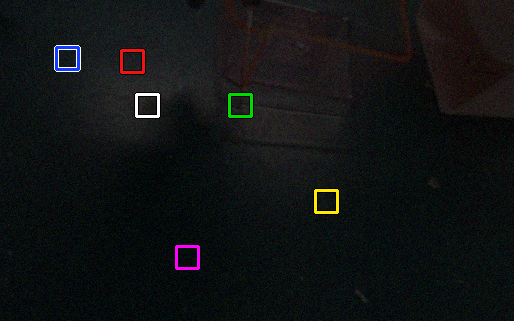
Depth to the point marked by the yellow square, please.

The point marked by the yellow square sits about 11.3 centimetres away.

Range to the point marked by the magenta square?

It's 9.7 centimetres away.

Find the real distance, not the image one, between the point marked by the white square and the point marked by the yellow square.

About 7.2 centimetres.

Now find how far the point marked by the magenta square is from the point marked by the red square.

Just about 7.2 centimetres.

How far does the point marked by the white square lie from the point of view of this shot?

It's 11.2 centimetres away.

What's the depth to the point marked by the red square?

It's 11.7 centimetres away.

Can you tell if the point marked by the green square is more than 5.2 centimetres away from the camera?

yes

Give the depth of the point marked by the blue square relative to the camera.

That's 11.2 centimetres.

